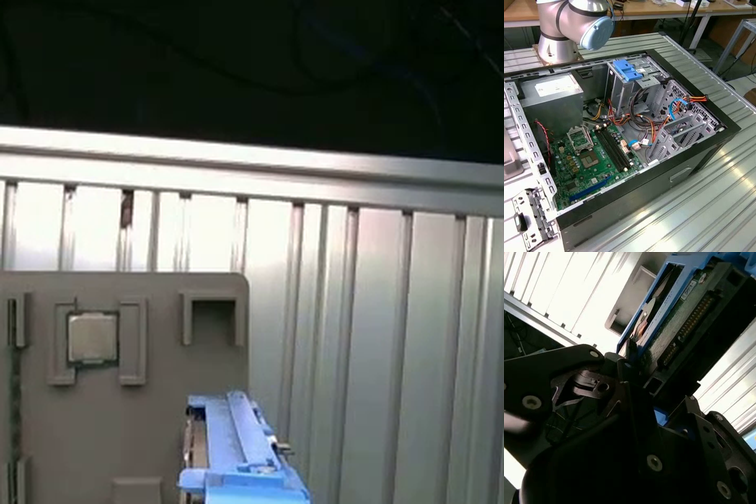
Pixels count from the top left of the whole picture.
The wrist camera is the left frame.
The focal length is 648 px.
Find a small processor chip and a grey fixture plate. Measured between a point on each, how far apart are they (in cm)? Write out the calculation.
Small processor chip: pixel (89, 341), depth: about 42.8 cm
Grey fixture plate: pixel (92, 438), depth: about 43.7 cm
Gap across the image: about 6.6 cm
Depth gap = 43.7 - 42.8 = 0.9 cm
Distance = sqrt(gap across the image^2 + depth gap^2) = sqrt(6.6^2 + 0.9^2) = 6.7 cm
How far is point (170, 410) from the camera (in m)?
0.439
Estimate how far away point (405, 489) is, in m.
0.463
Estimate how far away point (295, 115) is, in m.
1.271
